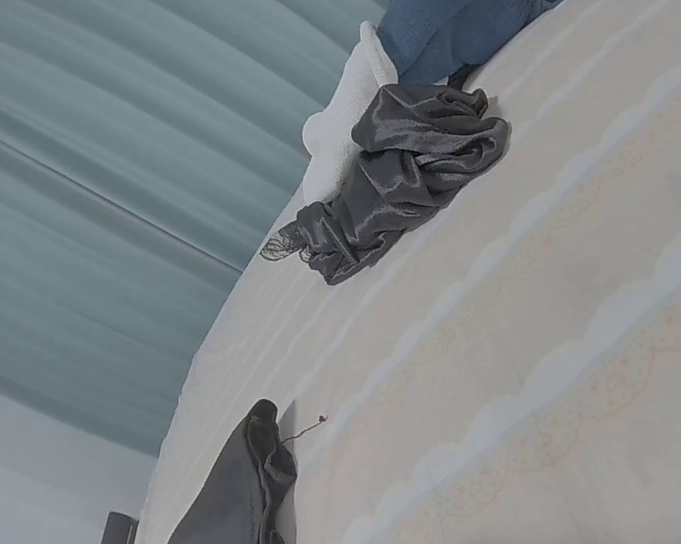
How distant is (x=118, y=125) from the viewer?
5.215 ft

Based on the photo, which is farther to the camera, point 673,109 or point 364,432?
point 364,432

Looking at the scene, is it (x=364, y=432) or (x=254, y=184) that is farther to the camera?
(x=254, y=184)

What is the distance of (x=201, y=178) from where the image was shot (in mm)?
1707

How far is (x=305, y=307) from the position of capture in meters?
0.422

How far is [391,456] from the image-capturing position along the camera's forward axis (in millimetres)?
161

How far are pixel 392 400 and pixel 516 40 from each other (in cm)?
35.7

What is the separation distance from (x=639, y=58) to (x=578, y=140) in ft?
0.206

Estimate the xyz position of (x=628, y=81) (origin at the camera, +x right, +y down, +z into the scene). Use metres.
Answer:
(0.130, -0.103, 0.162)

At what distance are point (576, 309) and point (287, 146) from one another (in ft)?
5.359

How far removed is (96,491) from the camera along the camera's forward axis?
7.143ft

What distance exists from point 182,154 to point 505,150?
1.655m

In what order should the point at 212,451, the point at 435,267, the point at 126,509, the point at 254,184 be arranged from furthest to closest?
the point at 126,509
the point at 254,184
the point at 212,451
the point at 435,267

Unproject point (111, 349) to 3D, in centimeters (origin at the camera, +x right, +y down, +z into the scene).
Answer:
(-125.4, 35.1, 210.0)

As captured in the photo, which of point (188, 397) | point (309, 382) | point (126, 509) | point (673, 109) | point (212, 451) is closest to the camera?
point (673, 109)

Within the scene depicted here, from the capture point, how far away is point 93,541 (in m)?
2.126

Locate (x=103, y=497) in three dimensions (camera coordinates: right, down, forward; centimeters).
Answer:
(-157.5, 127.0, 217.7)

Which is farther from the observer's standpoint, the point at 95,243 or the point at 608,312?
the point at 95,243

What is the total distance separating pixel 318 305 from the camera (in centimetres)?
38.0

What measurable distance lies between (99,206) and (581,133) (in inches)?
77.63

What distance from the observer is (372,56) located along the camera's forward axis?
0.343m

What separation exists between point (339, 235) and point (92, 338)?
220.2 cm

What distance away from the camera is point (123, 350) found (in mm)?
2107
